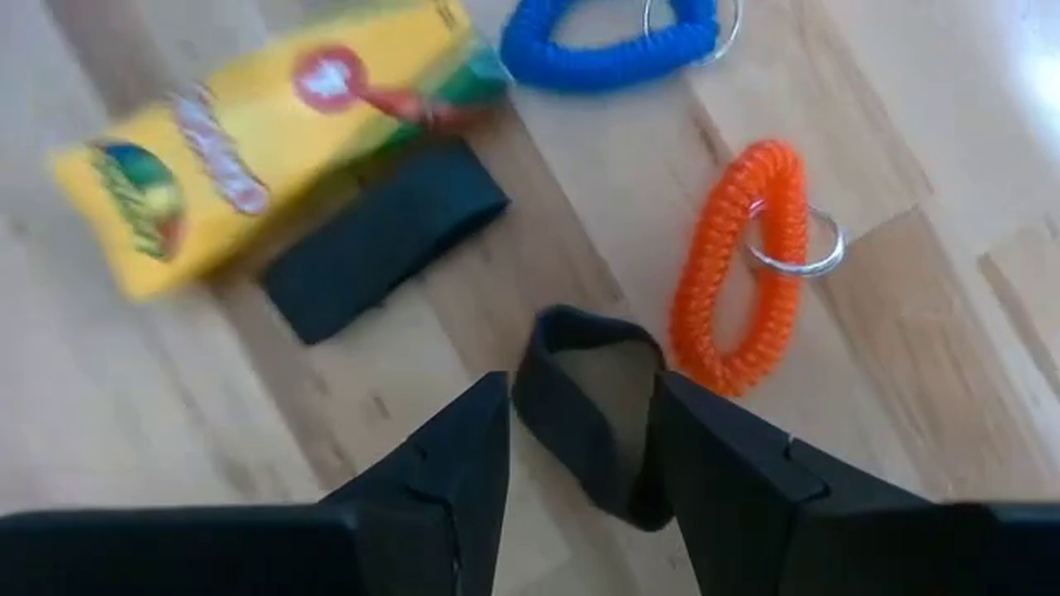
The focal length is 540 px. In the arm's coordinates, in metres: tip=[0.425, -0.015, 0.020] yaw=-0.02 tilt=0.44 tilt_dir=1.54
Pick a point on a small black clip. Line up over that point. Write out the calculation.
Small black clip: at (592, 413)
Going straight down, the gripper lands at: (587, 382)
Gap right in the image ≈ 0.000 m
Gap up in the image ≈ -0.007 m
Image right, in the arm's axes = (cos(yaw), sin(yaw)) = (cos(-0.02), sin(-0.02)) = (1.000, -0.020)
Image up, in the arm's axes = (-sin(yaw), cos(yaw)) = (0.020, 1.000)
Move = gap right * image right + gap up * image up = 0.000 * (1.000, -0.020) + (-0.007) * (0.020, 1.000) = (0.000, -0.007) m
New position = tip + move = (0.425, -0.015) + (0.000, -0.007) = (0.425, -0.022) m
Length of the move = sqrt(0.000^2 + (-0.007)^2) = 0.007 m
Lined up before moving (within 0.02 m)? 0.007 < 0.02, so yes
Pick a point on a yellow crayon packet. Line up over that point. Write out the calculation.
Yellow crayon packet: at (265, 141)
Going straight down, the gripper lands at: (587, 382)
Gap right in the image ≈ -0.070 m
Gap up in the image ≈ 0.052 m
Image right, in the arm's axes = (cos(yaw), sin(yaw)) = (cos(-0.02), sin(-0.02)) = (1.000, -0.020)
Image up, in the arm's axes = (-sin(yaw), cos(yaw)) = (0.020, 1.000)
Move = gap right * image right + gap up * image up = -0.070 * (1.000, -0.020) + 0.052 * (0.020, 1.000) = (-0.069, 0.053) m
New position = tip + move = (0.425, -0.015) + (-0.069, 0.053) = (0.356, 0.038) m
Length of the move = sqrt((-0.069)^2 + 0.053^2) = 0.087 m
Lined up before moving (within 0.02 m)? 0.087 >= 0.02, so no
